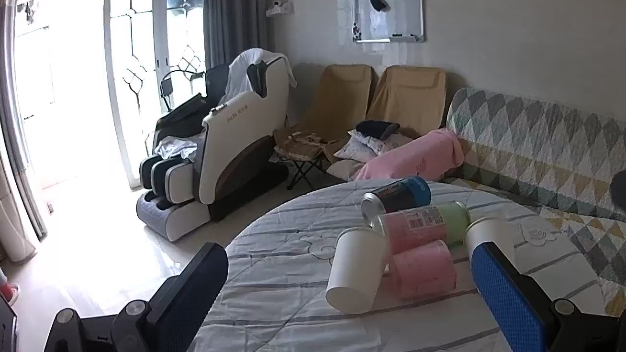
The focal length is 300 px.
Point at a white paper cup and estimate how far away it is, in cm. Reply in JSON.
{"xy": [360, 255], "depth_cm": 31.4}
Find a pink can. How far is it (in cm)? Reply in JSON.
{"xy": [424, 270], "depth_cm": 29.6}
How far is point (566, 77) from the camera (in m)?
1.10
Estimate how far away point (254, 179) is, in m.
1.96
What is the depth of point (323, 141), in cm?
194.0
